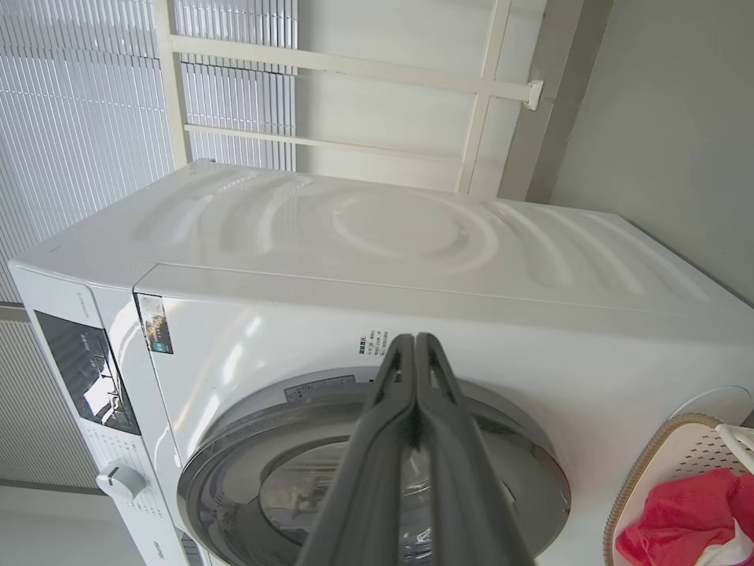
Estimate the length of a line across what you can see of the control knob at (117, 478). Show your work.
Physical span ≈ 5.6 cm
Edge pixels: (104, 466), (136, 496)
Span in the image = √((136 − 104)² + (496 − 466)²) = 44 px
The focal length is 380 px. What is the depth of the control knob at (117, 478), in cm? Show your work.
Depth = focal length × physical span / span in the image = 380 × 5.6 / 44 = 48.4 cm
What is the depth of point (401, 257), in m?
0.462
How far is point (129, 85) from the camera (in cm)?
105.6
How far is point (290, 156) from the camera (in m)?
1.169
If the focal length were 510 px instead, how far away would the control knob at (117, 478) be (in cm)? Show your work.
Depth = focal length × physical span / span in the image = 510 × 5.6 / 44 = 64.9 cm
